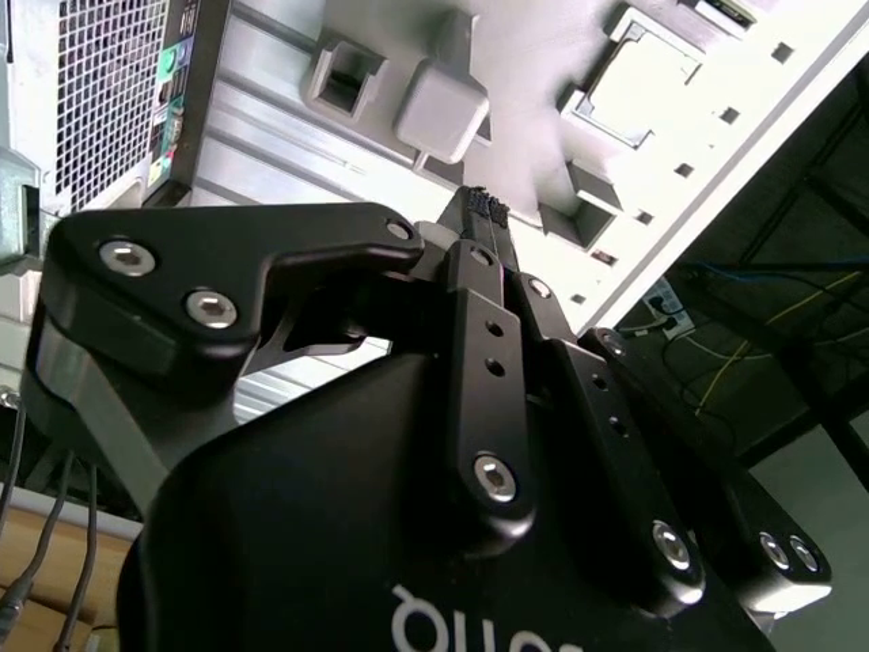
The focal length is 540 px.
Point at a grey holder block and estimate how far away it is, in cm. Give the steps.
Location: (345, 68)
Endpoints: (312, 66), (377, 91)
Size in pixels = sqrt((377 - 312)**2 + (91 - 66)**2) = 70 px
Real size ~ 3.6 cm
Depth = focal length * real size / size in pixels = 540 * 3.6 / 70 = 27.8 cm
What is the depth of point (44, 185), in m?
0.213
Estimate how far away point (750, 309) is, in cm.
138.6
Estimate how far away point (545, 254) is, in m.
0.401
